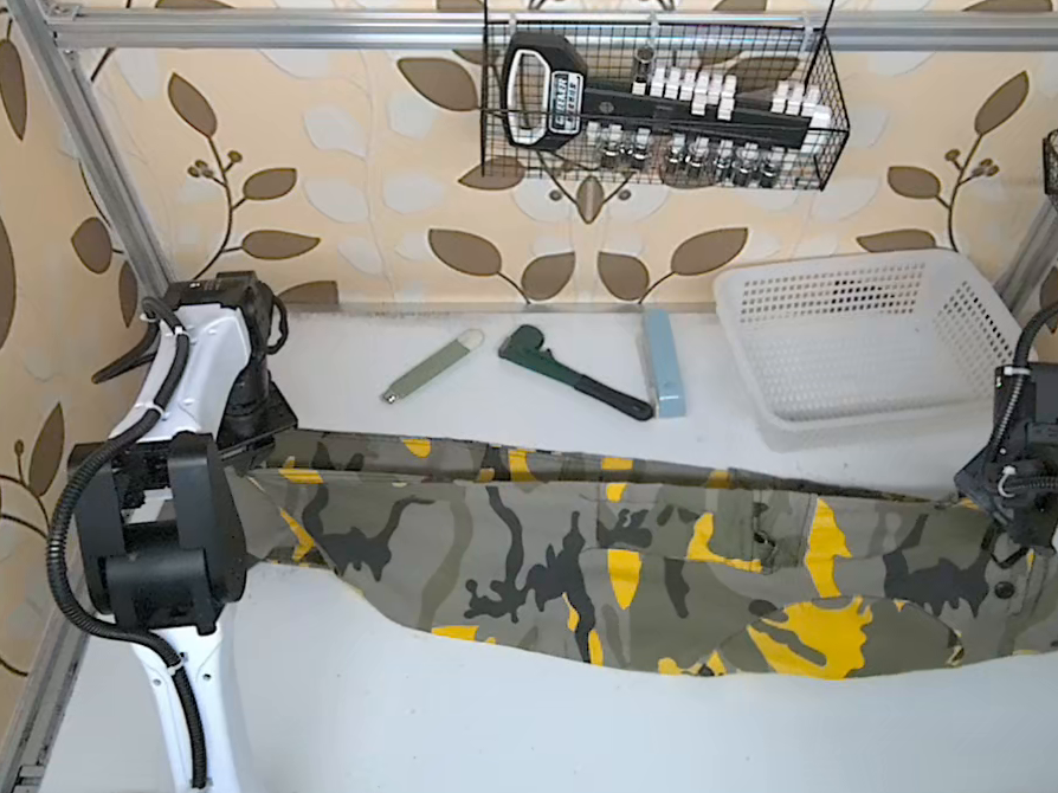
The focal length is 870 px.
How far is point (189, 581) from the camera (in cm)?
58.6
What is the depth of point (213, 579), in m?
0.590
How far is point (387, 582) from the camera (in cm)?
94.0
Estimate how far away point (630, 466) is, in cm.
105.7
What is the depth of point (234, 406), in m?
0.832
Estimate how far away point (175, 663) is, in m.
0.598
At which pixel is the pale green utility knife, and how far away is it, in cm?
(430, 367), 116.4 cm
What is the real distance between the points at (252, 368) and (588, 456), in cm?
43.0
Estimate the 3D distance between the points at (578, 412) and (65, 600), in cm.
70.6
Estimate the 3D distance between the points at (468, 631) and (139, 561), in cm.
41.4
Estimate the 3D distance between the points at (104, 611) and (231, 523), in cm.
9.8
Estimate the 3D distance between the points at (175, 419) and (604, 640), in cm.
49.6
